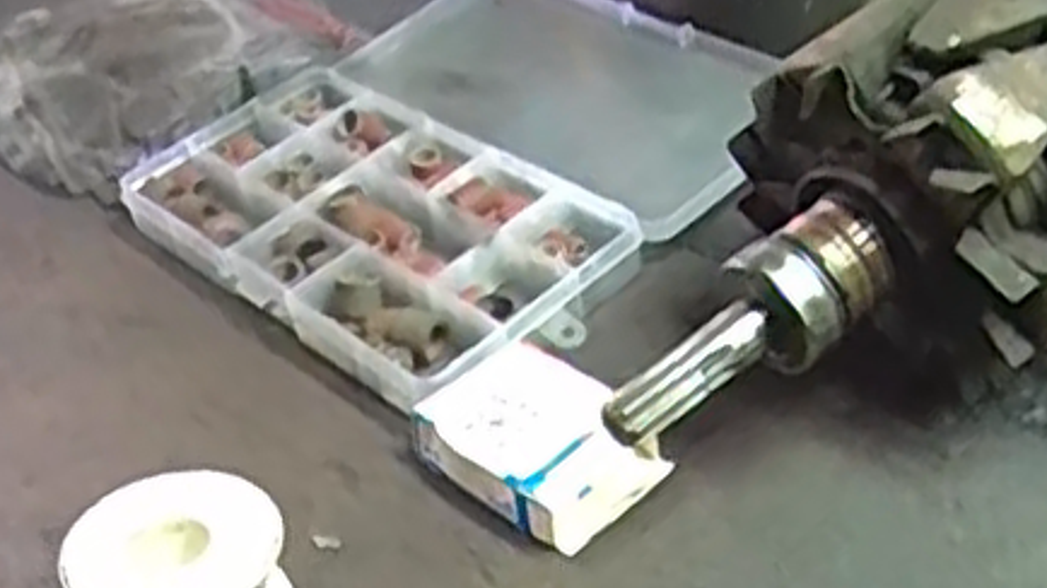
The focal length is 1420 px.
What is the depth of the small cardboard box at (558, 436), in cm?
39.6
